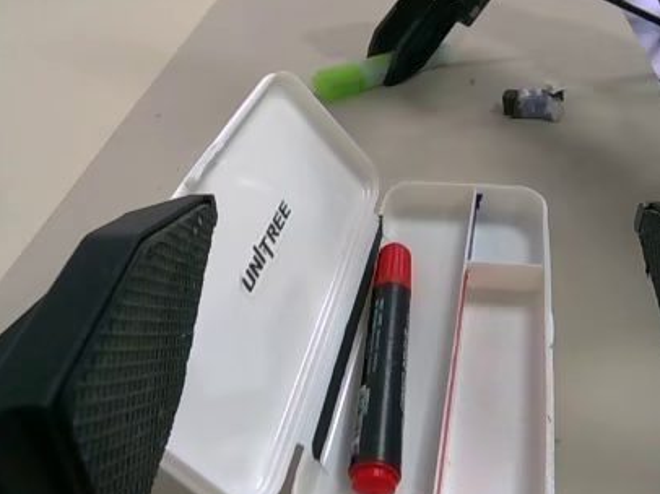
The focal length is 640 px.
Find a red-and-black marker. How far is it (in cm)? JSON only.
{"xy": [376, 462], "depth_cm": 22.0}
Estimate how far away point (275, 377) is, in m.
0.24
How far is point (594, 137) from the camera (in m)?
0.39
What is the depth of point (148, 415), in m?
0.07
